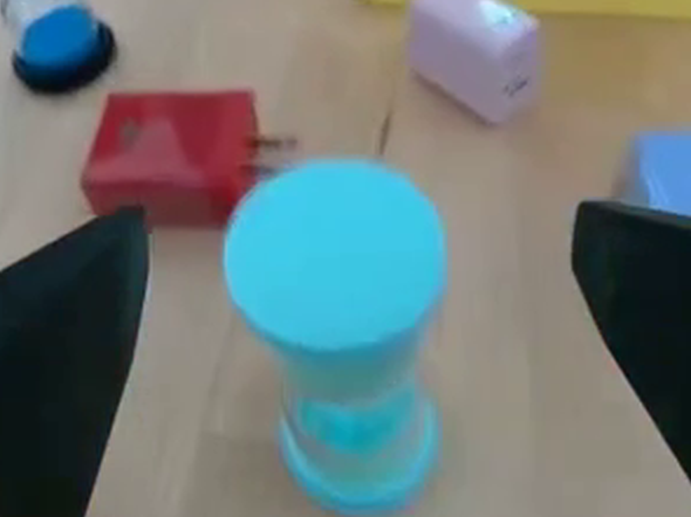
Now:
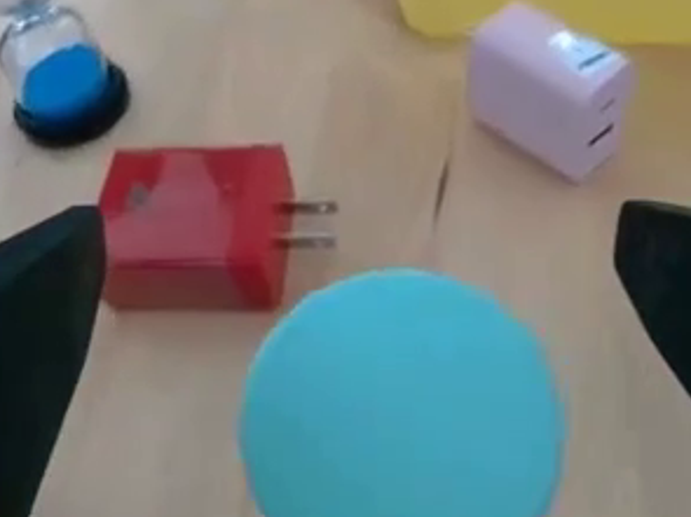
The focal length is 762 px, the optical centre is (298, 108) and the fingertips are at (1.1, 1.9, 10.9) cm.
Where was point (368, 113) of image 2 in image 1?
[324, 66]
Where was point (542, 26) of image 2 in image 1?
out of view
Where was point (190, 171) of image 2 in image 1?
[174, 113]
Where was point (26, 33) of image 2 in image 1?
out of view
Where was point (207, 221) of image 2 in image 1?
[188, 153]
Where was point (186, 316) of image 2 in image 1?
[169, 233]
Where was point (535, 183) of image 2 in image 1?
[463, 126]
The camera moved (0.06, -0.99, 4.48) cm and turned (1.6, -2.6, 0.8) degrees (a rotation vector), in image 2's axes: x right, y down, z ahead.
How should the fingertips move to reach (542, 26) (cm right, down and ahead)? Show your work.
Match in image 1: out of view, so can't triangulate
Estimated depth ≈ 23.4 cm
Right of the camera = (x - centre x) · depth / focal length = (542 - 298) · 23.4 / 762 = 7.5 cm
Down from the camera = (y - centre y) · depth / focal length = (26 - 108) · 23.4 / 762 = -2.5 cm
From the fingertips = (right, down, depth) - fingertips = (7.5, -2.5, 23.4) - (1.1, 1.9, 10.9) = (6.4, -4.4, 12.5) cm
Would the fingertips close on that exact spot? no
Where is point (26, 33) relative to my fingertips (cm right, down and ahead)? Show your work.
Match in image 1: out of view, so can't triangulate
Estimated depth ≈ 27.5 cm
Right of the camera = (x - centre x) · depth / focal length = (26 - 298) · 27.5 / 762 = -9.8 cm
Down from the camera = (y - centre y) · depth / focal length = (33 - 108) · 27.5 / 762 = -2.7 cm
From the fingertips = (right, down, depth) - fingertips = (-9.8, -2.7, 27.5) - (1.1, 1.9, 10.9) = (-10.9, -4.6, 16.6) cm
Would the fingertips close on that exact spot? no
